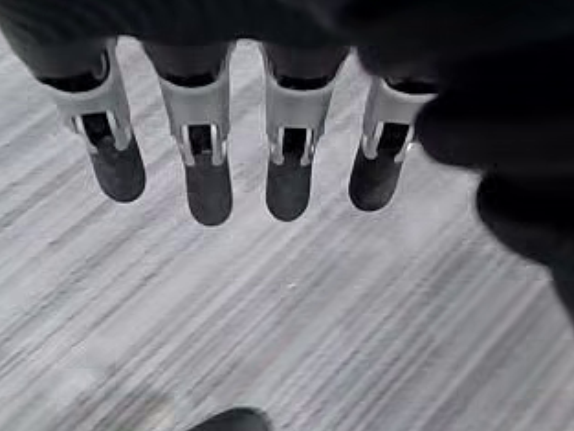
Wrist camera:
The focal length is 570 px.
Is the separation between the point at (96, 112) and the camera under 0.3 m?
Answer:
Yes
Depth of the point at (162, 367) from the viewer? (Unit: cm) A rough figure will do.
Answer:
Approximately 52 cm.
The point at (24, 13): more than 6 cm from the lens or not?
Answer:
Yes
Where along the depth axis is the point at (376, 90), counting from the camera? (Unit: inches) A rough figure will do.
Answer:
Its depth is about 6 in.
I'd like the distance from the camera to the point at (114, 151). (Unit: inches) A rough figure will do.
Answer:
Its depth is about 6 in.
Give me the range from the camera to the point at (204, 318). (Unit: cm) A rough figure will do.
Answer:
Roughly 55 cm from the viewpoint.
